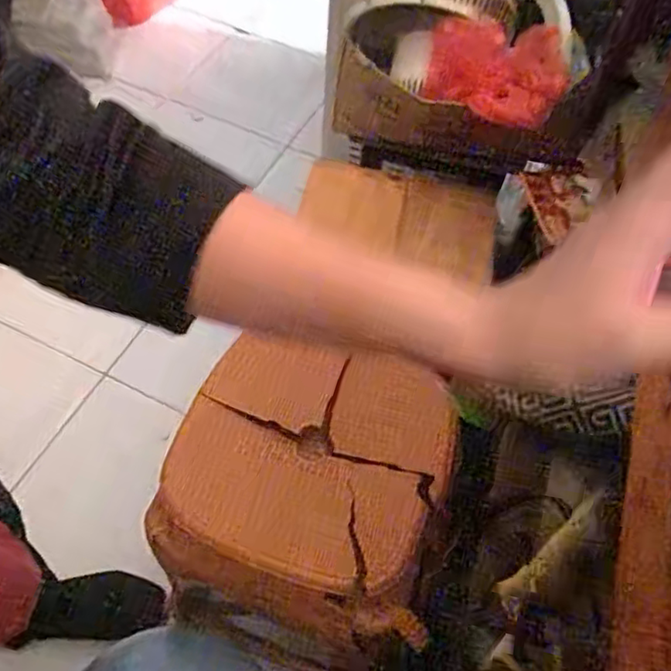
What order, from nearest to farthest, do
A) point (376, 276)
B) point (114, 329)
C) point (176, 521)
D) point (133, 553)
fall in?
point (376, 276)
point (176, 521)
point (133, 553)
point (114, 329)

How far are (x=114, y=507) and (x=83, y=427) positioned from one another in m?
0.18

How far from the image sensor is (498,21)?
2.491 feet

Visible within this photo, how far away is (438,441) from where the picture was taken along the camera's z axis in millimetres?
646

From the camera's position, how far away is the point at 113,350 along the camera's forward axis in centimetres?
129.1

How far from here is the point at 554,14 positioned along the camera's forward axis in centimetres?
74.5

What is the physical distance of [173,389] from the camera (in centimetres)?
126.1

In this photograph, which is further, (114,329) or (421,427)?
(114,329)

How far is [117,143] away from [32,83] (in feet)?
0.13

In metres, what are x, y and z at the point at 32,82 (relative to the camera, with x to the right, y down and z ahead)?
(-0.131, -0.109, 0.259)

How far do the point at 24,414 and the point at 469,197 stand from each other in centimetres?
98.8

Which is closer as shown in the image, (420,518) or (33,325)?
(420,518)

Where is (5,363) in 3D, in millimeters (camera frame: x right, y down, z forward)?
(-696, 60, 1277)

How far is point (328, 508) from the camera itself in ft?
2.12

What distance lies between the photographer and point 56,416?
1262 millimetres

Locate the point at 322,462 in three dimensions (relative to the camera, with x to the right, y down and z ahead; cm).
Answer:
(-1.4, 14.0, 66.4)

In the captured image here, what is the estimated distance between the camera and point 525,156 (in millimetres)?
850

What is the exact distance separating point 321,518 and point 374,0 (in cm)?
66.4

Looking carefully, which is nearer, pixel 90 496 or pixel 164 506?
pixel 164 506

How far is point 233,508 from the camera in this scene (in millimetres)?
647

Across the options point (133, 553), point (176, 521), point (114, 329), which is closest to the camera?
point (176, 521)

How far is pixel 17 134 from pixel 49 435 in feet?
3.66

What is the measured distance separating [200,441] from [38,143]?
444mm
